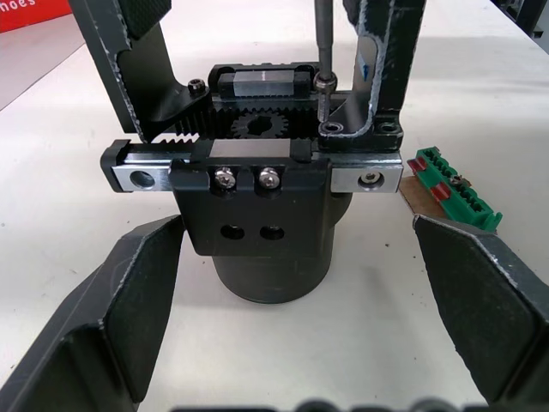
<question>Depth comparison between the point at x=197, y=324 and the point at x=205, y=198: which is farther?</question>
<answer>point at x=197, y=324</answer>
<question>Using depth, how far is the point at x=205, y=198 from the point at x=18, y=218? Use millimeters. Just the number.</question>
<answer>126</answer>
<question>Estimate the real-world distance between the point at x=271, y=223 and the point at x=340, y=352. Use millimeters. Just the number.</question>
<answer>54</answer>
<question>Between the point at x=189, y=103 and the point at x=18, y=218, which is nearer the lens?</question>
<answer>point at x=189, y=103</answer>
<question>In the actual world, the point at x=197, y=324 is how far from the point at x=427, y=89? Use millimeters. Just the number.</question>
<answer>206</answer>
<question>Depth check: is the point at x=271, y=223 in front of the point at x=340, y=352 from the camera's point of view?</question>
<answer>yes</answer>
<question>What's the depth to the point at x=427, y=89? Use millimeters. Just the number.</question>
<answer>225</answer>
